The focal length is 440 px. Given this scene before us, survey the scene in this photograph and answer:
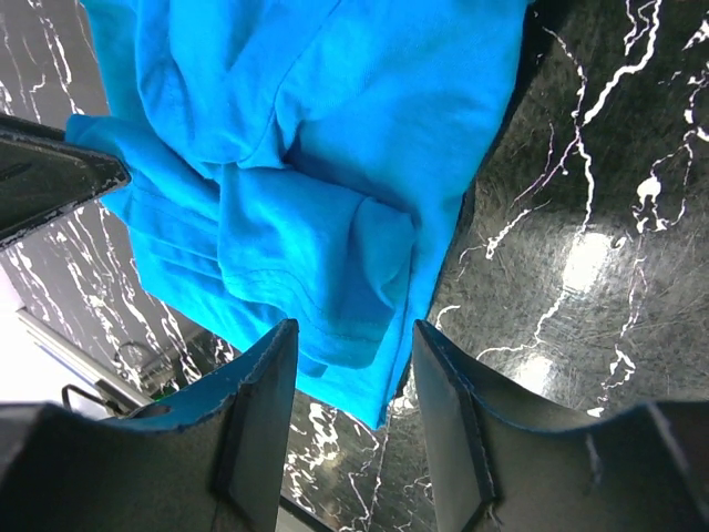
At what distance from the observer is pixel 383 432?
288 millimetres

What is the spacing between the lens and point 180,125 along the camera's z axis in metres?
0.184

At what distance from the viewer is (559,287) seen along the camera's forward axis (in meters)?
0.165

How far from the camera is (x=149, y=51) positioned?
17.2cm

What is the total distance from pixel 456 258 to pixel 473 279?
0.012 metres

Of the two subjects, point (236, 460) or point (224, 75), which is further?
point (224, 75)

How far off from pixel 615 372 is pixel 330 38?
0.537 feet

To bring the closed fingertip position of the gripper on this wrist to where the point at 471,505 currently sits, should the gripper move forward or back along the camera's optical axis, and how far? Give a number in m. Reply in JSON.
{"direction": "back", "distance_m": 0.074}

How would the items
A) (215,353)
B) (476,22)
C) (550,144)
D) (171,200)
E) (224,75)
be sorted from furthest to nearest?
(215,353) > (171,200) > (224,75) > (550,144) > (476,22)

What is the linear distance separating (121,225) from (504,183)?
11.66 inches

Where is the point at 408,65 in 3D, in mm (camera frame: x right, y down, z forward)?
(15, -63, 133)

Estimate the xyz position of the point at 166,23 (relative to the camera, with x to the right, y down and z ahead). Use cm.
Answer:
(-7.4, -9.5, 16.5)

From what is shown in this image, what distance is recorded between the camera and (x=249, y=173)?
0.569ft

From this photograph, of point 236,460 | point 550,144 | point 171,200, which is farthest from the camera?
point 171,200

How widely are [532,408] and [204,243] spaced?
187 millimetres

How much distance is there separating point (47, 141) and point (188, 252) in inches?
3.12

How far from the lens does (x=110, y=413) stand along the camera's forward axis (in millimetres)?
621

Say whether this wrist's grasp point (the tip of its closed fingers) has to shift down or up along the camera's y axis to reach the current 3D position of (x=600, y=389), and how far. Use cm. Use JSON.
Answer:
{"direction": "down", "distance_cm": 3.0}

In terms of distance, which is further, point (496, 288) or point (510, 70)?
point (496, 288)

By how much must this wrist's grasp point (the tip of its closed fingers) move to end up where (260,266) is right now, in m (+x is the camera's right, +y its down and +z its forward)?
(-0.038, -0.021, 0.029)

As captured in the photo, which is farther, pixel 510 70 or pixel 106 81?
pixel 106 81

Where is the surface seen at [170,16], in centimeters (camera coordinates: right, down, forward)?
(-7.0, -9.5, 16.0)

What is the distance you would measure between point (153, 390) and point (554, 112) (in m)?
0.532

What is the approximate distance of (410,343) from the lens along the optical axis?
21.5 centimetres

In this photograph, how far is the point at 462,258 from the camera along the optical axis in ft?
0.597

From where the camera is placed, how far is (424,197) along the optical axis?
0.157 m

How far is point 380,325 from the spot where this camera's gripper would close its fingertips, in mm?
23
